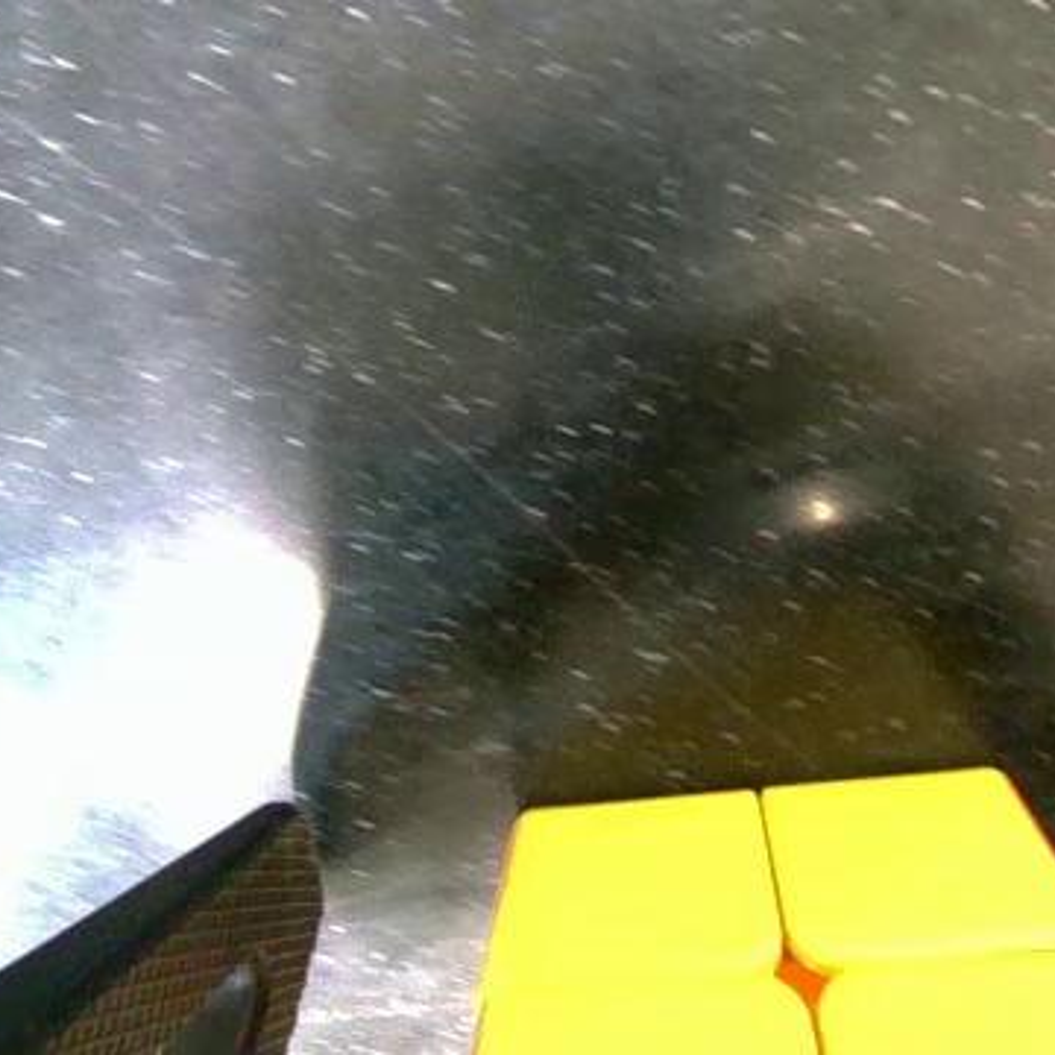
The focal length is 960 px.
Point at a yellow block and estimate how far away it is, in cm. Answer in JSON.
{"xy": [921, 874], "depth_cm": 8.6}
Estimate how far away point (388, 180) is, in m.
0.082
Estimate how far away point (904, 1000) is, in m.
0.074
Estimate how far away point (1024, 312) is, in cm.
8.6
